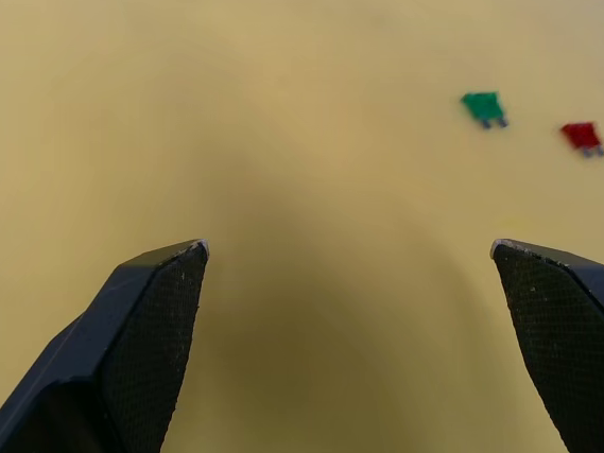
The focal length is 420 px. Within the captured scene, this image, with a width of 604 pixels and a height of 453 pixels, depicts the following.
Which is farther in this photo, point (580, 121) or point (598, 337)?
point (580, 121)

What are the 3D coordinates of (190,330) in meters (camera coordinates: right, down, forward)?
(-0.023, 0.022, 0.089)

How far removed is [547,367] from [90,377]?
7.9 cm

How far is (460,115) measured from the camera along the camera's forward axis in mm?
189

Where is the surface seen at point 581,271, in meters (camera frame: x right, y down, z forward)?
(0.049, 0.008, 0.072)

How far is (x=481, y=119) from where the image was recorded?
7.39 inches

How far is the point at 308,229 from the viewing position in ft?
0.459

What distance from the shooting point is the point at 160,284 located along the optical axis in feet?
0.244

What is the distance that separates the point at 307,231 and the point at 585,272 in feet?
0.274

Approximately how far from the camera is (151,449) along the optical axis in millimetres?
70

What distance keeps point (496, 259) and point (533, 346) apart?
0.075ft

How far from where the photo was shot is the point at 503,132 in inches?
7.37

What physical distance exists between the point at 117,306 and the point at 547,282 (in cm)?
7.7

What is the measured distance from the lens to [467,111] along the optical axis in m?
0.191

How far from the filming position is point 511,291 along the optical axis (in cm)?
9.3

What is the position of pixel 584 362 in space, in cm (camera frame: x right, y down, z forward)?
(4.7, 2.3, 6.7)

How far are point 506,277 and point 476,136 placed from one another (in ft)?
0.346

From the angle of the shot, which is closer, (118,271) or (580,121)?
(118,271)

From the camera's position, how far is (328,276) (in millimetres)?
130

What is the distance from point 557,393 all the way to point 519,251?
2.9cm
